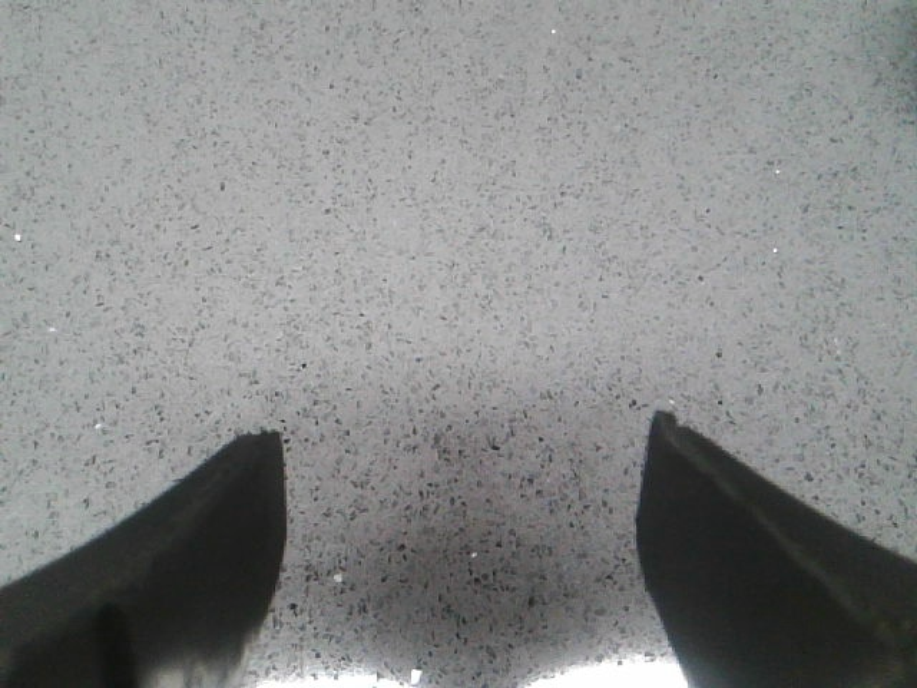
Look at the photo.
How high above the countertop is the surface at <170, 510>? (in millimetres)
183 mm
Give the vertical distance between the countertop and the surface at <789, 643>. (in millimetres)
188 mm
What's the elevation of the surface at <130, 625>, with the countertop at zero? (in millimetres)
195 mm
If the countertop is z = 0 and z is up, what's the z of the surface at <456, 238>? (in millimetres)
0 mm
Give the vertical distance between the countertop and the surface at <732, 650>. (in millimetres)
176 mm
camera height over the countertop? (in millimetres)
270 mm
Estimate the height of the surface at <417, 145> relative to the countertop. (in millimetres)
0 mm
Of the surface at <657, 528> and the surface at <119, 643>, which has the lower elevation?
the surface at <657, 528>
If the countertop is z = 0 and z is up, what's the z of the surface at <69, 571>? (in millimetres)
195 mm
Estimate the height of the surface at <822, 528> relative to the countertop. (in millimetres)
187 mm
